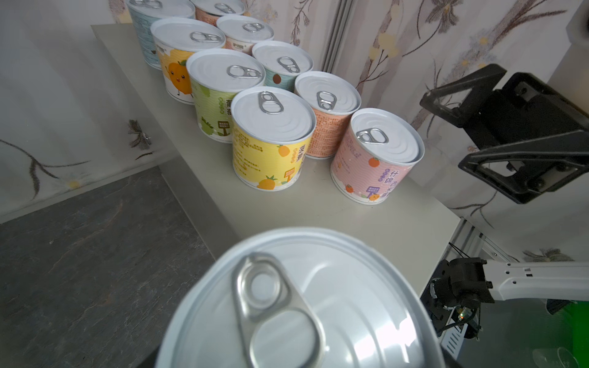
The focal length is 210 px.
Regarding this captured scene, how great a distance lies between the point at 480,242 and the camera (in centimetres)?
66.0

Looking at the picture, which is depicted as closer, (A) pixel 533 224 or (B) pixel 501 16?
(B) pixel 501 16

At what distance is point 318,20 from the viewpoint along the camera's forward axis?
71.5 cm

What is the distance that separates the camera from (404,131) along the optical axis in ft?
0.685

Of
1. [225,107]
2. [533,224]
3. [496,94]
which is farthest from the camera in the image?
[533,224]

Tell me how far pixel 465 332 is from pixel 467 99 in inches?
20.69

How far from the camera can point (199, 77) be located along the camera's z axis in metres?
0.187

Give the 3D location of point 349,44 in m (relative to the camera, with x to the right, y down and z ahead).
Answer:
(0.183, -0.488, 0.782)

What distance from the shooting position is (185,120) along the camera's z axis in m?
0.237

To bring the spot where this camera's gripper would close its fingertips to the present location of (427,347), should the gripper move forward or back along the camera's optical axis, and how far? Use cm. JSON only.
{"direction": "back", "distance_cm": 3.9}

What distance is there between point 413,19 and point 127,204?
0.923 meters

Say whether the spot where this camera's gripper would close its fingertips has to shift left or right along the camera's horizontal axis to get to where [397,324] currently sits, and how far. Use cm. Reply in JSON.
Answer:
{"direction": "right", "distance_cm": 2.7}

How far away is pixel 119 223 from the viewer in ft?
1.587

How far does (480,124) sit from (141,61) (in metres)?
0.439

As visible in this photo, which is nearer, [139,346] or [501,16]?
[139,346]

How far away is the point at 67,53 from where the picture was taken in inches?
15.09

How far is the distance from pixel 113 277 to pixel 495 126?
0.678 m

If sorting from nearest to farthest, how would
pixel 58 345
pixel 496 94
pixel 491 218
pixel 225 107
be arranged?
pixel 225 107, pixel 496 94, pixel 58 345, pixel 491 218

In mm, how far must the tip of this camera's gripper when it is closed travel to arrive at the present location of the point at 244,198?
119

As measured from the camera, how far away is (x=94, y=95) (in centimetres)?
44.4

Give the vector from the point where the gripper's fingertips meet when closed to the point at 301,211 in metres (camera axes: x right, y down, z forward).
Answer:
(0.001, -0.024, 0.105)

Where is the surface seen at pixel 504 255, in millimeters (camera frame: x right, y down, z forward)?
(657, 225, 662)

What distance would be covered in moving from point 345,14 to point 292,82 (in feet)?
2.297

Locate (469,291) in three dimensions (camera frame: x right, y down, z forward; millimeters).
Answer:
(347, 212, 423)

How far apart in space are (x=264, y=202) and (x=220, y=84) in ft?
0.363

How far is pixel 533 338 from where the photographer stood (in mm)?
527

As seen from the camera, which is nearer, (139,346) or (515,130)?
(515,130)
